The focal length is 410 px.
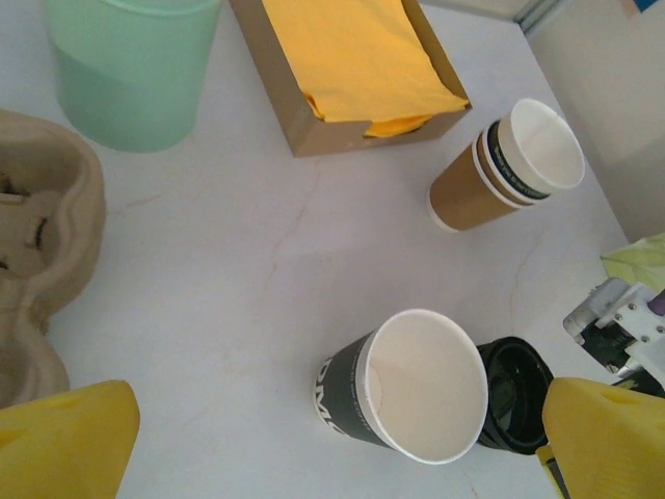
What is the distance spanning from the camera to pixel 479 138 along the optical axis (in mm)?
371

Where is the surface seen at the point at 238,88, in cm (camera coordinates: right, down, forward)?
(-9.2, -15.5, 39.4)

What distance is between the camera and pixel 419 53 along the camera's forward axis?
0.473 meters

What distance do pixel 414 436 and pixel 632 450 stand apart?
22.0cm

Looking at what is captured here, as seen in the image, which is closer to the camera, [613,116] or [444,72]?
[444,72]

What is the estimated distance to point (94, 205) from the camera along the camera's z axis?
0.721ft

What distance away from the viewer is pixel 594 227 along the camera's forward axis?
0.577 meters

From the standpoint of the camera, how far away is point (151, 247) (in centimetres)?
30.6

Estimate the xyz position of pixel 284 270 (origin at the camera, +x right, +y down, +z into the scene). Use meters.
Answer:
(-0.041, 0.018, 0.346)

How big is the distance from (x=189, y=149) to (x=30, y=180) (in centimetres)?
13.2

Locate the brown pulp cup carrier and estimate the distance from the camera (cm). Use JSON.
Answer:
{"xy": [42, 239], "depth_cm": 23.3}

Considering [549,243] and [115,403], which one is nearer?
[115,403]

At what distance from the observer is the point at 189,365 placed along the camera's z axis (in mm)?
289

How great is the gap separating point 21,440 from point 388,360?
0.935ft

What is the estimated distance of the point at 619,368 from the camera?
0.204 meters

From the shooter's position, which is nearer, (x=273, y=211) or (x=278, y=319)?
(x=278, y=319)

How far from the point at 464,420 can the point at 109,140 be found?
0.323 metres

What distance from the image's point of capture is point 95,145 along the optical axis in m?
0.316
